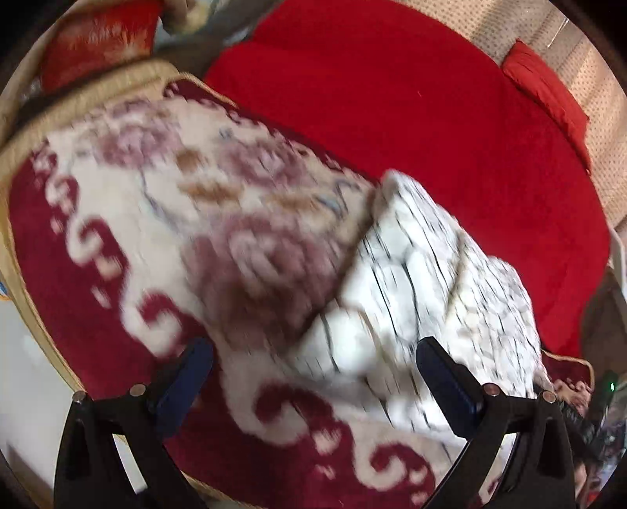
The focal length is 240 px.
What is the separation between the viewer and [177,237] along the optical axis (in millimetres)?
182

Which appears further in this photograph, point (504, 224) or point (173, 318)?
point (504, 224)

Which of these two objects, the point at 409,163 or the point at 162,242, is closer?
the point at 162,242

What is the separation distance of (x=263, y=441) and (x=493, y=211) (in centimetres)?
56.3

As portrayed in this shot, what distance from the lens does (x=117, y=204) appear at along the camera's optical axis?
16.9cm

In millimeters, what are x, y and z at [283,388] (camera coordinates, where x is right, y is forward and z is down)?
(-22, 150, 85)

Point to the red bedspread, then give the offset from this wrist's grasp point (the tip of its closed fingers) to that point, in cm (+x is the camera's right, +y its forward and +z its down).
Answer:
[392, 98], offset (16.2, 26.5, -38.3)

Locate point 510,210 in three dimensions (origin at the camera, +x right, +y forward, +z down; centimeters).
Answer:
(44.6, 40.6, -12.6)

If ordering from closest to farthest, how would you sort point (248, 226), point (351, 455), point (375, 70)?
point (351, 455) → point (248, 226) → point (375, 70)

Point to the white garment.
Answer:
(423, 274)

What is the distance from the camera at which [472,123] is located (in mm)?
383

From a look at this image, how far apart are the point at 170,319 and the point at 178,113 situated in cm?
35.4

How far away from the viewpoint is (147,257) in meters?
0.16

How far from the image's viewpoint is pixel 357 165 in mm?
408

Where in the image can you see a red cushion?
[98,39]

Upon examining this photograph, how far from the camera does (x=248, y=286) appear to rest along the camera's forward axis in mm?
185

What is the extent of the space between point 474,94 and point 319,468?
27.23 inches

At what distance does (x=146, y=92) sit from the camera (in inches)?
11.89

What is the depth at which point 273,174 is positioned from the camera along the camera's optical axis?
0.937 feet

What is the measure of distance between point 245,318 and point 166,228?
108 millimetres

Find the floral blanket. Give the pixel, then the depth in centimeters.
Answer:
(165, 204), 19.5 centimeters
